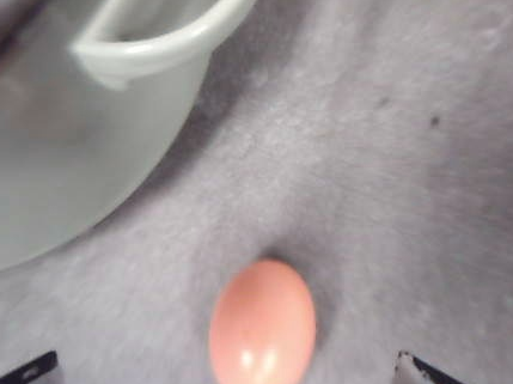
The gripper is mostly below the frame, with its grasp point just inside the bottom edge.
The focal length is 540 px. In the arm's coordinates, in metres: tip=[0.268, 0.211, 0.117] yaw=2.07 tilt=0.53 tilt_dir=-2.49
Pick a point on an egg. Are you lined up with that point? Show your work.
Egg: pixel (263, 317)
Spot straight below the gripper: (249, 355)
Error right in the picture ≈ 0.006 m
Error up in the picture ≈ 0.016 m
Picture right, in the arm's axes = (cos(yaw), sin(yaw)) = (cos(2.07), sin(2.07)) = (-0.479, 0.878)
Picture up, in the arm's axes = (-sin(yaw), cos(yaw)) = (-0.878, -0.479)
Move = error right × picture right + error up × picture up = 0.006 × (-0.479, 0.878) + 0.016 × (-0.878, -0.479) = (-0.017, -0.002) m
Target = tip + move = (0.268, 0.211) + (-0.017, -0.002) = (0.251, 0.209) m
Distance to move = √((-0.017)² + (-0.002)²) = 0.017 m
Lined up (within 0.02 m)? 0.017 < 0.02, so yes
